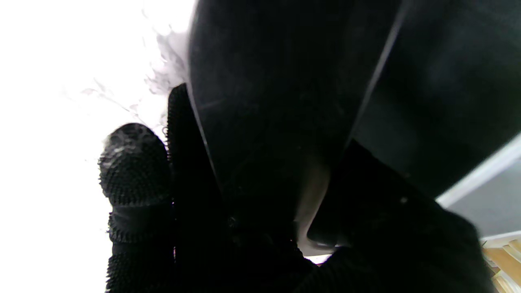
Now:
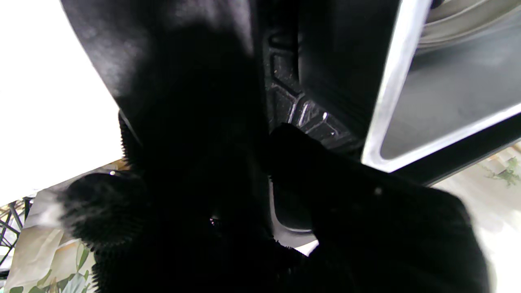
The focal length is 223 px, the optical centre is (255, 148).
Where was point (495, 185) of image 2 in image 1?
out of view
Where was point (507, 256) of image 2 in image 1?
out of view
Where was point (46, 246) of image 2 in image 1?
out of view
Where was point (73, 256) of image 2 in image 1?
out of view
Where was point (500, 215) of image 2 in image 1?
out of view
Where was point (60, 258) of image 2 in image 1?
out of view
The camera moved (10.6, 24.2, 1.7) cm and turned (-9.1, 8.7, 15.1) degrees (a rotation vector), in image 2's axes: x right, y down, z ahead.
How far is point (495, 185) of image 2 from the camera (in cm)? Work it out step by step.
Match in image 1: out of view, so can't triangulate
Depth ≈ 65.2 cm
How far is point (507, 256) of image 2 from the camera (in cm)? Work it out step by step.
Match in image 1: out of view, so can't triangulate
Depth ≈ 52.1 cm
